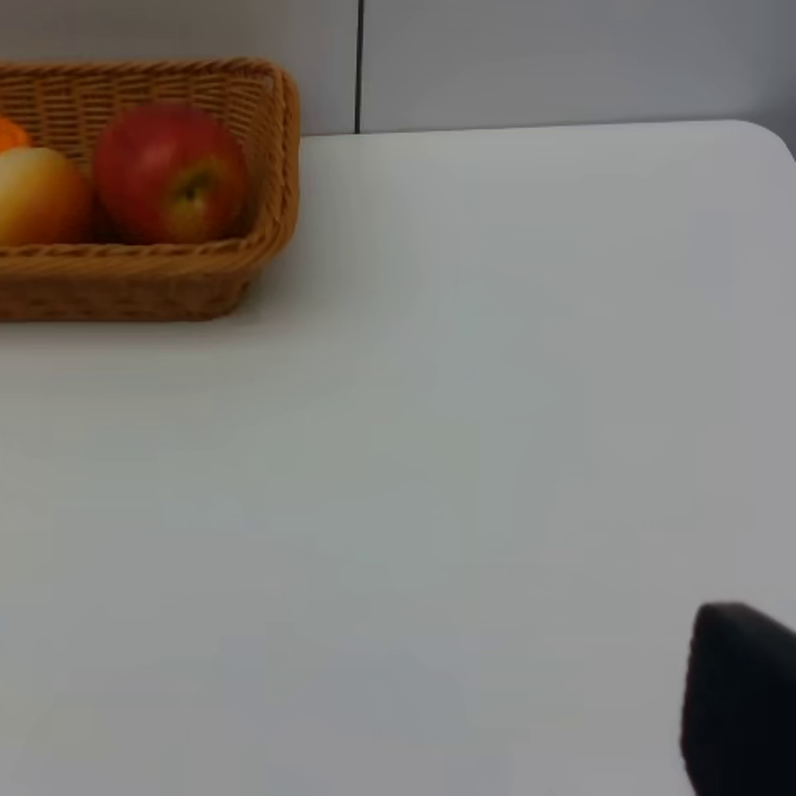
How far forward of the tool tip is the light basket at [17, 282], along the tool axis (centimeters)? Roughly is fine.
40 centimeters
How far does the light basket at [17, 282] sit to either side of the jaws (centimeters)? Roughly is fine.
13 centimeters left
